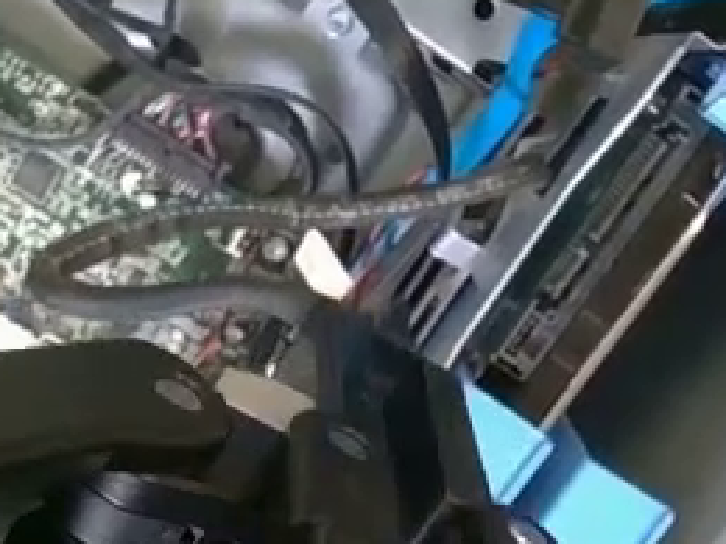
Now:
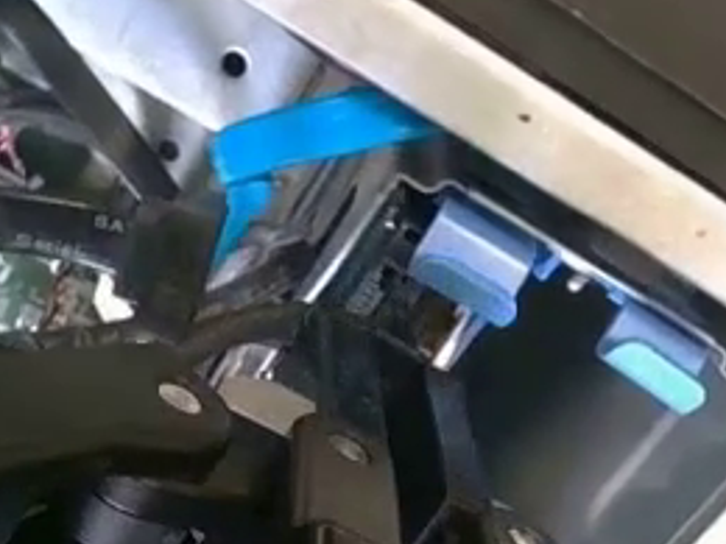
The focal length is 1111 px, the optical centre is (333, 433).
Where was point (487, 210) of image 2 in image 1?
out of view
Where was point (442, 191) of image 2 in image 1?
out of view
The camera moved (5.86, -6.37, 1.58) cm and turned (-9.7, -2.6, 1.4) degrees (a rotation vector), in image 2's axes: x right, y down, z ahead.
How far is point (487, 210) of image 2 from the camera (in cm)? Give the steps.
In image 1: out of view, so can't triangulate
Depth ≈ 15.6 cm
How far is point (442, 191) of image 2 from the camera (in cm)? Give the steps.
In image 1: out of view, so can't triangulate
Depth ≈ 15.7 cm
